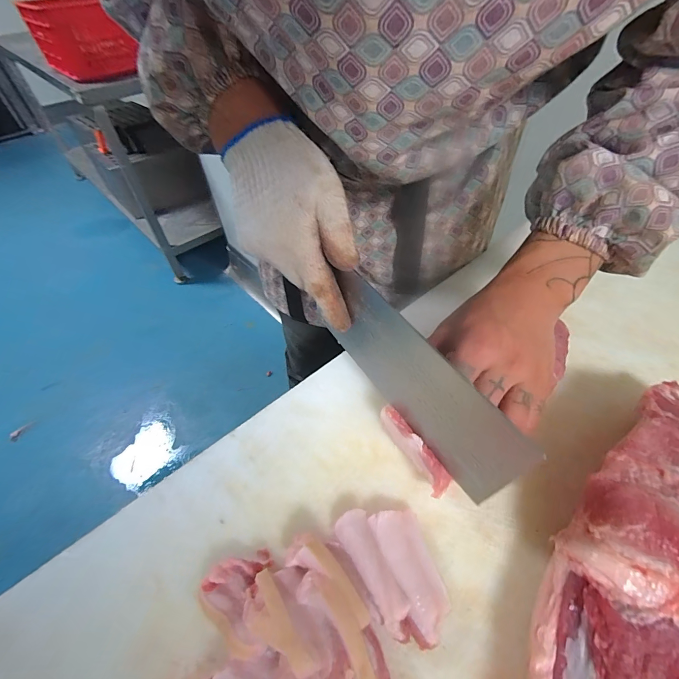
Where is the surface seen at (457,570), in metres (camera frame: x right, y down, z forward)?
(0.090, 0.175, 0.258)

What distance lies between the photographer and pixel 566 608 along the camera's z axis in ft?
0.694

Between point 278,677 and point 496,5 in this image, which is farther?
point 278,677

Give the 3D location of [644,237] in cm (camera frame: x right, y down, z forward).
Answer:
(22.3, -7.5, 24.9)

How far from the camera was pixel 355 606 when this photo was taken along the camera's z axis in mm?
230

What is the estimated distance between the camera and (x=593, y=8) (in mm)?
163

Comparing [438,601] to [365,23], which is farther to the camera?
[438,601]

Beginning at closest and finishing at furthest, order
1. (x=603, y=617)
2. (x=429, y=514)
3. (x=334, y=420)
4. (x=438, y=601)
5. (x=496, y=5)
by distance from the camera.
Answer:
(x=496, y=5) → (x=603, y=617) → (x=438, y=601) → (x=429, y=514) → (x=334, y=420)

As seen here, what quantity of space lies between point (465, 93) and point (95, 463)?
54.81 inches

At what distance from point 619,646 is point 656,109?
0.350 meters

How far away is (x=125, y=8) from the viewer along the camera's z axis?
26.2 centimetres

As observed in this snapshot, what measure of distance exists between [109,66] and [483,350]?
5.177 ft

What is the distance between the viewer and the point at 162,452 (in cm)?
114.5

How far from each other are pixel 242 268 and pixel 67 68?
0.821 metres

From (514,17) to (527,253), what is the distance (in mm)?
167

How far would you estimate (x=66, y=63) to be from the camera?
1.044 meters

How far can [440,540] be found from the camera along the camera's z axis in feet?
0.892

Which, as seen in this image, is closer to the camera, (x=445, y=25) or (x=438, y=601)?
(x=445, y=25)

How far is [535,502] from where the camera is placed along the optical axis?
28.6 cm

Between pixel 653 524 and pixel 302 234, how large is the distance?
0.977ft

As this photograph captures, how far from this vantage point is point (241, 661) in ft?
0.712

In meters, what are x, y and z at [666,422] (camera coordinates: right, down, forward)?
(0.245, 0.062, 0.255)

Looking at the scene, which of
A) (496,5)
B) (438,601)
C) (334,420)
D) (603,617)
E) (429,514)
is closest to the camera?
(496,5)
